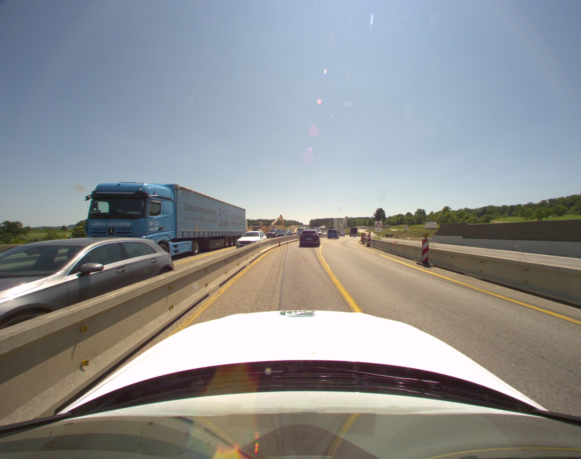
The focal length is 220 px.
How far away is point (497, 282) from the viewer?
21.7 ft

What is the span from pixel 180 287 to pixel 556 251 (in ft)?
160

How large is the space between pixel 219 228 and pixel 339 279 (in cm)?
1320

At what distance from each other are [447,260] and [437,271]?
1.00 m

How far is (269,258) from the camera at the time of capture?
11.4m

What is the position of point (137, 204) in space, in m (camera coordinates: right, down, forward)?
(-7.64, -1.13, 10.55)

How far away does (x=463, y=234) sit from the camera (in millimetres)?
49268

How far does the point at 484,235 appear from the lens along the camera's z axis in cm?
4378

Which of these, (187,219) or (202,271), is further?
(187,219)

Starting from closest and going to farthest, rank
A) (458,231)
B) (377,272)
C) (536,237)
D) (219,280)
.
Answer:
1. (219,280)
2. (377,272)
3. (536,237)
4. (458,231)

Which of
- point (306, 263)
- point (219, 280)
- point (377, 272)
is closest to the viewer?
point (219, 280)

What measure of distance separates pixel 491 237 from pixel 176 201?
54125mm

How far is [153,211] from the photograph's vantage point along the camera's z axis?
9934 millimetres

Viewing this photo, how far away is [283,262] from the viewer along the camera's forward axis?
1012 centimetres

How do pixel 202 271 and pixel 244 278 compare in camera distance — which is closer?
pixel 202 271

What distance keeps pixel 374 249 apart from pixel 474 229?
4171cm

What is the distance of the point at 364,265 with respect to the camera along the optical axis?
9.61 metres

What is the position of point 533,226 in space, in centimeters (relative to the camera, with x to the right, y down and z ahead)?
(3827, -27, 3486)

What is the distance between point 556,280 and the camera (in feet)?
16.5

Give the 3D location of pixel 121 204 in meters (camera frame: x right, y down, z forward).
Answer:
(-8.29, -1.10, 10.43)

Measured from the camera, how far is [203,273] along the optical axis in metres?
5.00

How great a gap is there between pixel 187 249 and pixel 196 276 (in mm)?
9184

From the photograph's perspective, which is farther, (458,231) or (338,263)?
(458,231)
